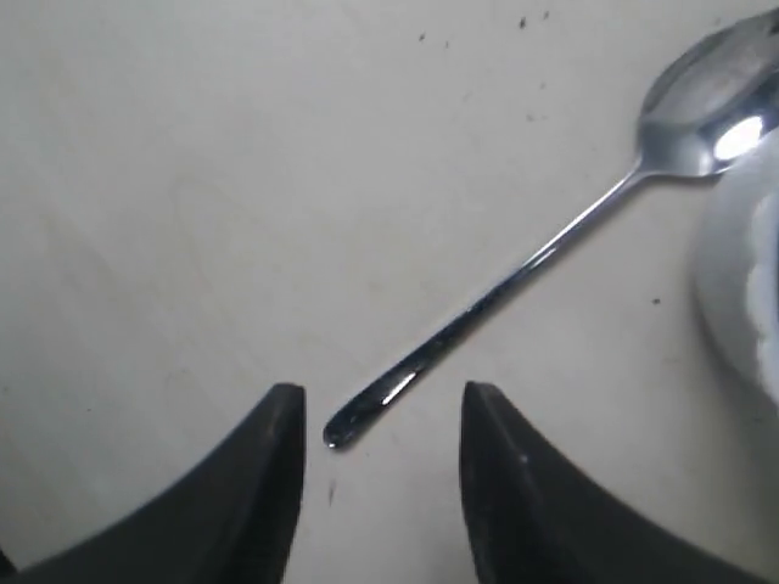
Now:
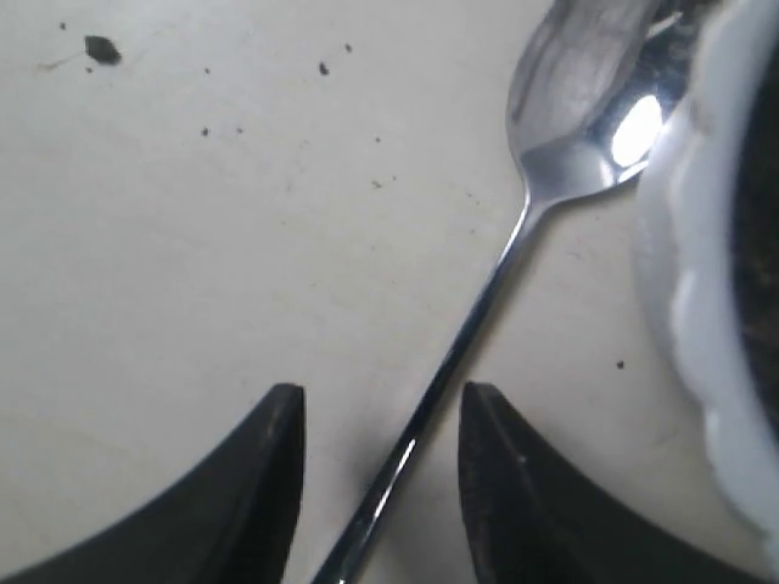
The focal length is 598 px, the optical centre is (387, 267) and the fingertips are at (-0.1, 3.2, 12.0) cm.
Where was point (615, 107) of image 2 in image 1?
[725, 120]
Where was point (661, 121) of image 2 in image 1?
[758, 137]
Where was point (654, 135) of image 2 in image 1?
[748, 148]
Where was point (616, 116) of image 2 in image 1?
[726, 124]
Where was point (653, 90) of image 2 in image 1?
[759, 113]
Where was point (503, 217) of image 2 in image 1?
[612, 172]
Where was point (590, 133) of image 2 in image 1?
[701, 132]
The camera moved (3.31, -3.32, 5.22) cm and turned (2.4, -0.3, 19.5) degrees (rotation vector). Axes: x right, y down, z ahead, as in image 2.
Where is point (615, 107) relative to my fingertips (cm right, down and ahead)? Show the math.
In image 1: (725, 120)
Lens distortion: small
Corrected for the turn = (725, 120) rotated by (-2.4, 0.3, -19.5) degrees = (661, 42)
Disparity in y = 42 - 107 = -65 px
Pixels from centre = 42 - 267 = -225 px
Depth = (focal length × move down - pixels from centre × move ahead) / disparity = (598 × (-3.32) - (-225) × 5.22) / (-65) = (-1985.36 - (-1174.5)) / (-65) = -810.86 / (-65) = 12.5 cm
Right of the camera = (x - centre x) × depth / focal length = (615 - 387) × 12.5 / 598 = 4.8 cm
Down from the camera = (y - centre y) × depth / focal length = (107 - 267) × 12.5 / 598 = -3.3 cm
Offset = (right, down, depth) - fingertips = (4.8, -3.3, 12.5) - (-0.1, 3.2, 12.0) = (4.9, -6.5, 0.5) cm
Between the fingers? no
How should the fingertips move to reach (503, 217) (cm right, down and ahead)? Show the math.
In image 1: (612, 172)
Lens distortion: small
Corrected for the turn = (612, 172) rotated by (-2.4, 0.3, -19.5) degrees = (573, 127)
Disparity in y = 127 - 217 = -90 px
Pixels from centre = 127 - 267 = -140 px
Depth = (focal length × move down - pixels from centre × move ahead) / disparity = (598 × (-3.32) - (-140) × 5.22) / (-90) = (-1985.36 - (-730.8)) / (-90) = -1254.56 / (-90) = 13.9 cm
Right of the camera = (x - centre x) × depth / focal length = (503 - 387) × 13.9 / 598 = 2.7 cm
Down from the camera = (y - centre y) × depth / focal length = (217 - 267) × 13.9 / 598 = -1.2 cm
Offset = (right, down, depth) - fingertips = (2.7, -1.2, 13.9) - (-0.1, 3.2, 12.0) = (2.8, -4.4, 1.9) cm
Between the fingers? no
